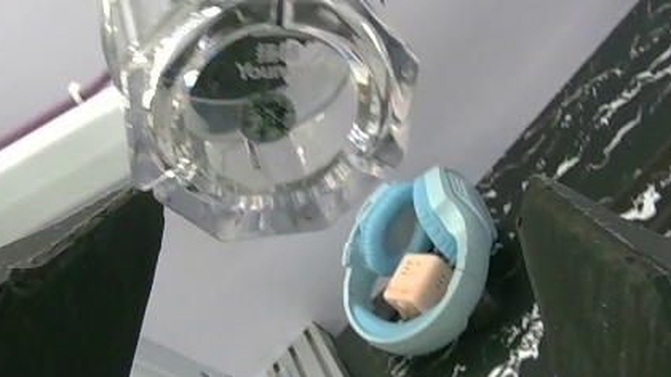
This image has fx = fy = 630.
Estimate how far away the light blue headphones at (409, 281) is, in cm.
65.0
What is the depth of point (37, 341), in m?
0.089
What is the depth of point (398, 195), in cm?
72.7
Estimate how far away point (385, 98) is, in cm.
13.6
